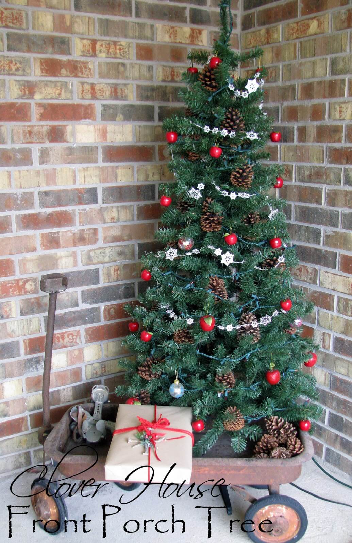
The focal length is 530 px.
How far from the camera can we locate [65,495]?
213 centimetres

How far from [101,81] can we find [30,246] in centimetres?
74

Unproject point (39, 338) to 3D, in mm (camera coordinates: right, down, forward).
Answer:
(-582, 286, 2244)

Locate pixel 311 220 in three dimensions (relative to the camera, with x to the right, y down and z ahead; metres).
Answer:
(0.57, -0.22, 2.23)

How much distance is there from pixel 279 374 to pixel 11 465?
1218 mm

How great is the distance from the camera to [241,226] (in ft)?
6.52

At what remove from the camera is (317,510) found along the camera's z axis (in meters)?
2.03

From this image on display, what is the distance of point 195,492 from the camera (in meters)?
2.13

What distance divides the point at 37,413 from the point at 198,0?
196cm

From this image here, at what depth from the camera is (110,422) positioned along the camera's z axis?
6.98 ft

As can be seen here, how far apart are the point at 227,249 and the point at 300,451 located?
768mm

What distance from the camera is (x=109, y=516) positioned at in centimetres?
201

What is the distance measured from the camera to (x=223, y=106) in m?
1.94

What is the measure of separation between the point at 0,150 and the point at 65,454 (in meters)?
1.17

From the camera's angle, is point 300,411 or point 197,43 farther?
point 197,43

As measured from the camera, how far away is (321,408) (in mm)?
2062

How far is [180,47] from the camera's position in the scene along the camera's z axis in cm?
233

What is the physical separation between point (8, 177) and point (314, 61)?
4.30 ft

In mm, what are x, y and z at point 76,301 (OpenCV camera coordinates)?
(-435, 132, 2295)
